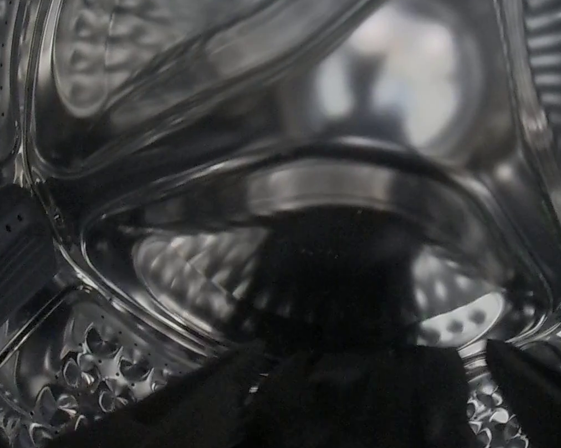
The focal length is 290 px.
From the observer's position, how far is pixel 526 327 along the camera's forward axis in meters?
0.190

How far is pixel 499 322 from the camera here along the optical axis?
19.2cm

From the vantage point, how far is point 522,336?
0.192m

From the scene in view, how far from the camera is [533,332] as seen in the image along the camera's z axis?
0.620 ft

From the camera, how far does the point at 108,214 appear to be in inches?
7.72

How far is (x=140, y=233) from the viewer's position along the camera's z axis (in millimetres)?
202

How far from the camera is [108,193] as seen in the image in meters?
0.187

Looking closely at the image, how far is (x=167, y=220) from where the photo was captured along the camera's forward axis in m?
0.196

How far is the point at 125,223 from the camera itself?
0.655ft
